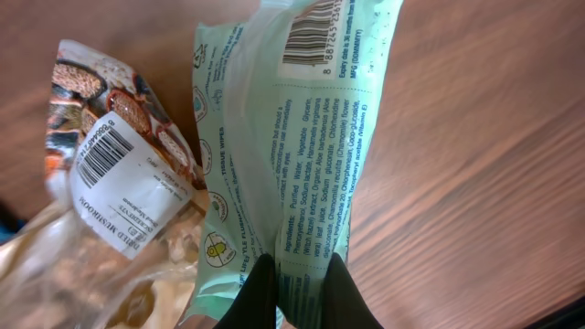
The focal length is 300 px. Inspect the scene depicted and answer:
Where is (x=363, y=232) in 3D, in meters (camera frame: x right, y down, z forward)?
(0.049, 0.047, 0.209)

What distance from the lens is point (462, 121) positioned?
189mm

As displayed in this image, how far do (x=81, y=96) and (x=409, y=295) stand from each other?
0.258 metres

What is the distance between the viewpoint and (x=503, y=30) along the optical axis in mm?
172

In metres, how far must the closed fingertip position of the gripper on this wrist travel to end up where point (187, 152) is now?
0.081

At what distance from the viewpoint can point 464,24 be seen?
6.56 inches

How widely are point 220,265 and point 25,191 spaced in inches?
5.38

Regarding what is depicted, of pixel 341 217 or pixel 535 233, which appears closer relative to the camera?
pixel 341 217

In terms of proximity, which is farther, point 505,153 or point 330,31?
point 505,153

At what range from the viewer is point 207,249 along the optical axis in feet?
0.353

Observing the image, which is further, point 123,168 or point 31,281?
point 31,281

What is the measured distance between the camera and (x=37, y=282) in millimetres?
179

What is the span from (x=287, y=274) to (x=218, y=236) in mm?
40

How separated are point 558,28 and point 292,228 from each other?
0.700 ft

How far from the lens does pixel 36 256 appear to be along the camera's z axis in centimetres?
17.1

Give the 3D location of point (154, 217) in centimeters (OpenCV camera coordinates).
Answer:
(-6.7, 2.5, 14.3)

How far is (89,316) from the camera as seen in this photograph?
0.614ft

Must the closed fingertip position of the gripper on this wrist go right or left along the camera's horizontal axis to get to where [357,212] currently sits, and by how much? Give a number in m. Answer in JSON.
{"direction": "right", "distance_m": 0.045}

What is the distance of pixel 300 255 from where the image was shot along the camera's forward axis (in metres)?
0.072

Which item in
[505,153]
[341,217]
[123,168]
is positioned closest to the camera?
[341,217]

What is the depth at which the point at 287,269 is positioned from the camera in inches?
2.89

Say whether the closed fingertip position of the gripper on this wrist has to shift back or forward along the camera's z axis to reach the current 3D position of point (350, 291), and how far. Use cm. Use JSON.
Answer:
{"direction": "back", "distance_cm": 3.0}

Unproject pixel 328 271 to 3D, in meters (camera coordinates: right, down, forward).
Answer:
(0.008, 0.026, 0.071)

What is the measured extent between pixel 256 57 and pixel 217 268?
7.3 centimetres

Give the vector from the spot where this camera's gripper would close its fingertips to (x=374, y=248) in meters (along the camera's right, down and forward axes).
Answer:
(0.060, 0.027, 0.121)

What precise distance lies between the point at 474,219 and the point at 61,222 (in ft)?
0.897

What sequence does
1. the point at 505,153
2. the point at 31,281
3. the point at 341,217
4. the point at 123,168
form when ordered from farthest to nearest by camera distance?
the point at 505,153, the point at 31,281, the point at 123,168, the point at 341,217
